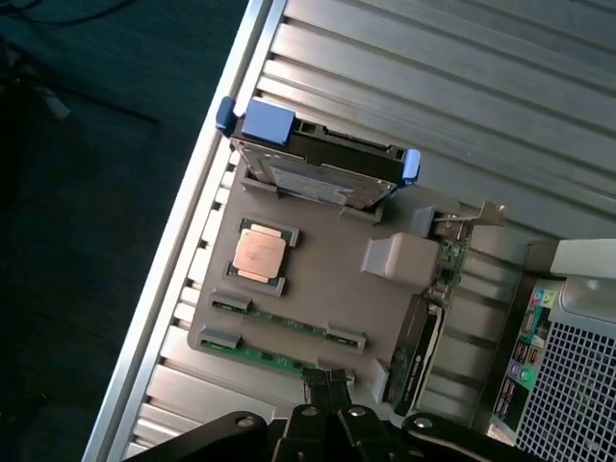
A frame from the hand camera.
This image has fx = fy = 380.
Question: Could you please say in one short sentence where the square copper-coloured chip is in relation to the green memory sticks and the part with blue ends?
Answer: The chip is between the part with blue ends and the green memory sticks.

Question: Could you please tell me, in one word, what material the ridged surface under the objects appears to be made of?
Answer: Metal

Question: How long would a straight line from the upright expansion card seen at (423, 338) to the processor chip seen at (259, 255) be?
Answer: 15.7 cm.

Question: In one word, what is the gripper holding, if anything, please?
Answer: Nothing

